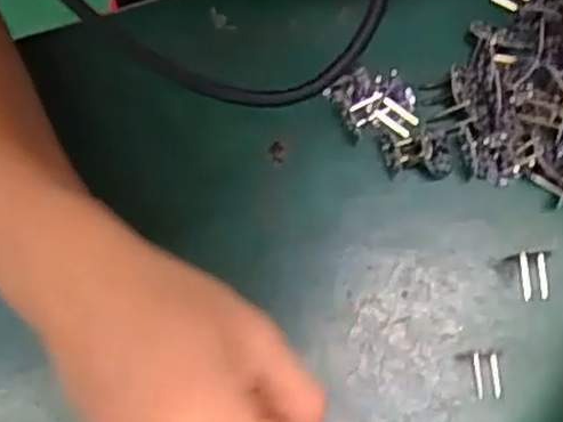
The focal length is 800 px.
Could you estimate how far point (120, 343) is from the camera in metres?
0.26

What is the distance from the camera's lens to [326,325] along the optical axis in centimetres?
36.4

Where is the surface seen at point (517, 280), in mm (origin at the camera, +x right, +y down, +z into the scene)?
(110, 32, 369)

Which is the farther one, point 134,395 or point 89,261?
point 89,261

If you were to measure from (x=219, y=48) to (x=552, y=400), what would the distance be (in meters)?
0.23

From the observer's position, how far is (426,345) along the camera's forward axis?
0.36 metres

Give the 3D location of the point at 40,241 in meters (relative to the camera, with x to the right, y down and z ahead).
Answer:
(-0.088, 0.011, 0.292)

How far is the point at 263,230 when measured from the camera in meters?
0.37

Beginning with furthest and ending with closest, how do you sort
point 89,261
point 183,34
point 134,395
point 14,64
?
1. point 183,34
2. point 14,64
3. point 89,261
4. point 134,395

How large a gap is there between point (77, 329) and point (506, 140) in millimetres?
212

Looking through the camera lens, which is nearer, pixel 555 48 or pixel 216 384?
pixel 216 384

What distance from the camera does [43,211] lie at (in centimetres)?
29.5

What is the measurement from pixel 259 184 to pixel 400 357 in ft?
0.34

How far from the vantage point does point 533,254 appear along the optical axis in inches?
14.53

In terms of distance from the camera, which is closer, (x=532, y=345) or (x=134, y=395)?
(x=134, y=395)

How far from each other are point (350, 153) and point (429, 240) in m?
0.06

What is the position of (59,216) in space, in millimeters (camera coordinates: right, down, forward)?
(-80, 2, 291)

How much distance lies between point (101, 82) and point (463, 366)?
216mm

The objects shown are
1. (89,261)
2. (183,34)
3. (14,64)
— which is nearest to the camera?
(89,261)

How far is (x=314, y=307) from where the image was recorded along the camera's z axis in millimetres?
365

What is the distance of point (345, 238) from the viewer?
37.4 centimetres

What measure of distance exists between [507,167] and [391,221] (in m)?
0.06

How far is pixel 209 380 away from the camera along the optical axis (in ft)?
0.85
